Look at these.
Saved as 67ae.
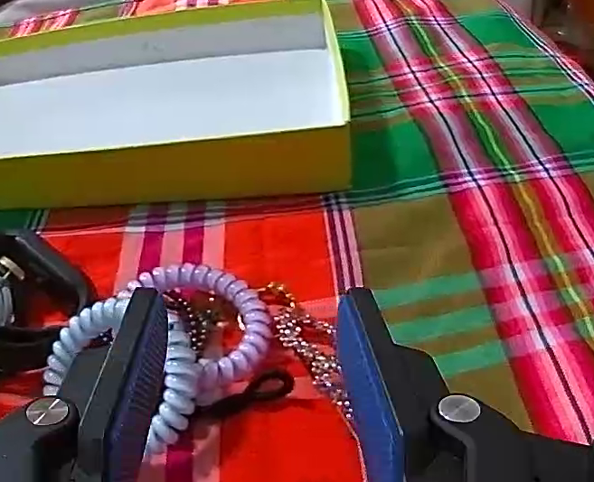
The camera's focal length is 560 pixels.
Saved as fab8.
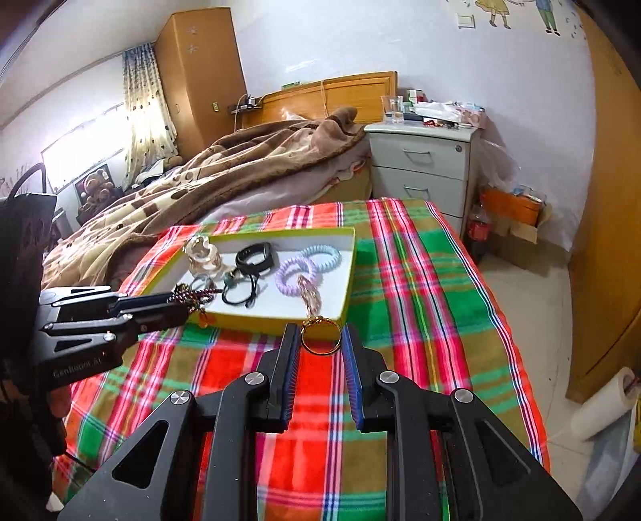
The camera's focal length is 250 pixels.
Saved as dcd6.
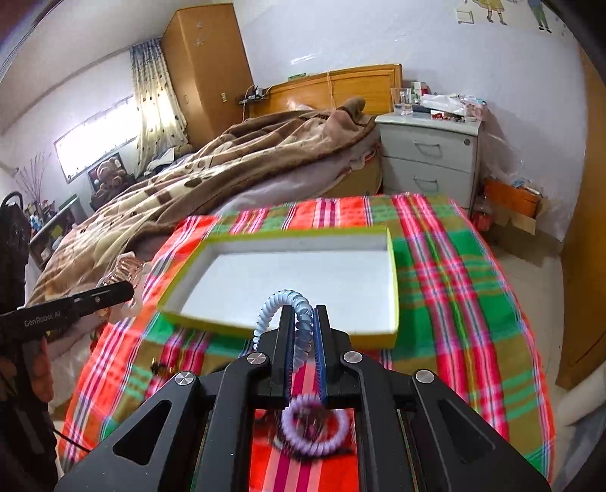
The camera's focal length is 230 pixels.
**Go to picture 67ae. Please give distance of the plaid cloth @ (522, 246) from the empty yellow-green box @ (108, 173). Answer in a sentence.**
My estimate is 17.6 centimetres.

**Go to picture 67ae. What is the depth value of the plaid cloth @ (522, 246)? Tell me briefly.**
20.9 centimetres or so.

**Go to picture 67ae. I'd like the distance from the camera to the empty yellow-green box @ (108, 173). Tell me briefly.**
Close to 23.2 centimetres.

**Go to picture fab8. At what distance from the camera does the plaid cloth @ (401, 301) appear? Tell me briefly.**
Close to 24.4 centimetres.

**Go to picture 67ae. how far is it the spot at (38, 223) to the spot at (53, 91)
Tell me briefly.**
13.3 centimetres or so.

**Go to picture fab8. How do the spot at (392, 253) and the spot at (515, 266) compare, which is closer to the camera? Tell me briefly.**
the spot at (392, 253)

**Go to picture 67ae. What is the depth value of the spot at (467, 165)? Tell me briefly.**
Maybe 24.5 centimetres.

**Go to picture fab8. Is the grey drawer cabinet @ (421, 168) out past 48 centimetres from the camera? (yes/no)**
Yes

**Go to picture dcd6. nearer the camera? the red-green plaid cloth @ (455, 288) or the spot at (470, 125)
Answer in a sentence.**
It's the red-green plaid cloth @ (455, 288).

